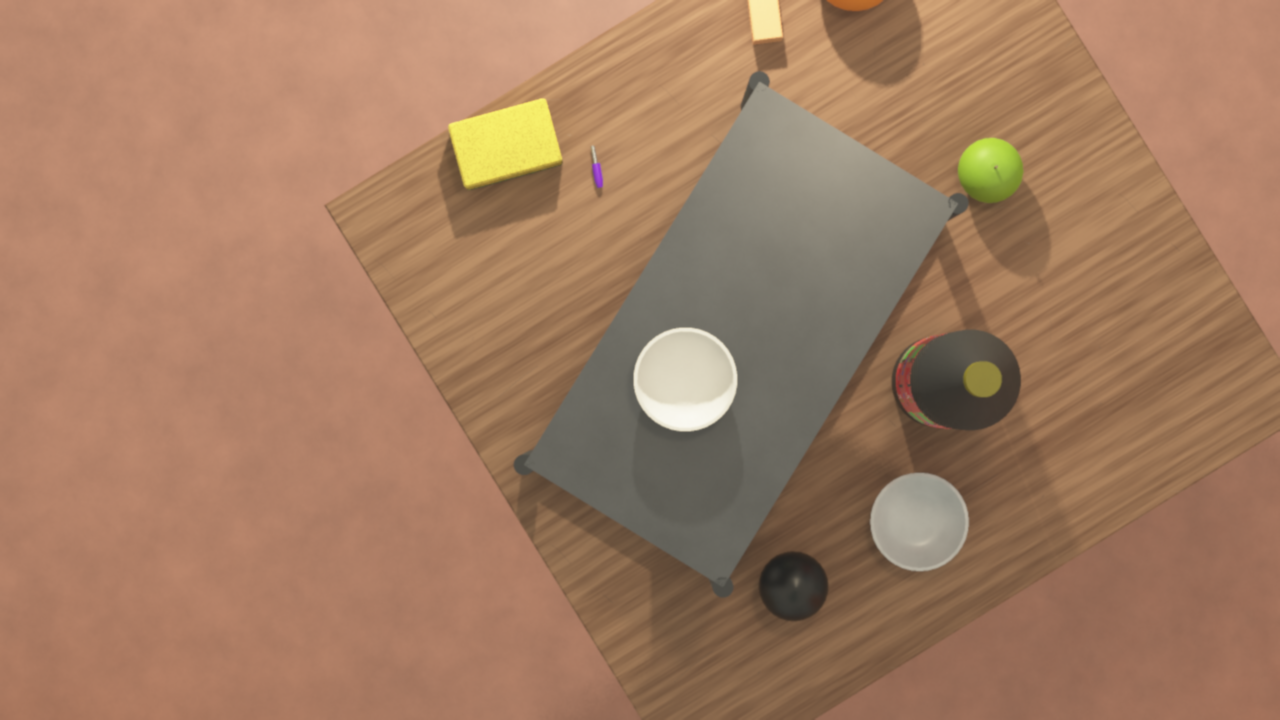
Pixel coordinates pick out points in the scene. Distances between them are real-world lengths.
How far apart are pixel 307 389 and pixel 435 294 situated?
2.674 ft

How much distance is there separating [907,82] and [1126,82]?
2.845 feet

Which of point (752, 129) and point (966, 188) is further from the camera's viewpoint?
point (966, 188)

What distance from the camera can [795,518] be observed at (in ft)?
7.466

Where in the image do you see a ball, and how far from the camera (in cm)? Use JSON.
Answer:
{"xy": [793, 586], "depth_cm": 220.8}

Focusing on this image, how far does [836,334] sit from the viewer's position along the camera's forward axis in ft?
6.893

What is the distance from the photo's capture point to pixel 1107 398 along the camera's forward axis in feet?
7.472

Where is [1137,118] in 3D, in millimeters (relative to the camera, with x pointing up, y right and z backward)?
(314, 647, -3059)

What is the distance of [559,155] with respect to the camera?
2.249m

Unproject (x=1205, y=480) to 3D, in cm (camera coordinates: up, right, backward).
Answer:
(-15.6, 73.3, -305.2)

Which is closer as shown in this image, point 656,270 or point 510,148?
point 656,270

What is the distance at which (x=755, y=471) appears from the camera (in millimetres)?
2099

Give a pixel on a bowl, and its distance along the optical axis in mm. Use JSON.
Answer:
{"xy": [685, 379], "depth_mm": 2096}

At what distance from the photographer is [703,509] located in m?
2.098

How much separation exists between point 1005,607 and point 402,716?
2.604 feet

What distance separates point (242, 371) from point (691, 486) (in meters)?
1.112

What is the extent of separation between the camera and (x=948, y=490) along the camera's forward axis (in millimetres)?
2254

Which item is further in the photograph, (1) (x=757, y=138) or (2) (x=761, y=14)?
(2) (x=761, y=14)

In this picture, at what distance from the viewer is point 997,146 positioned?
7.319 ft
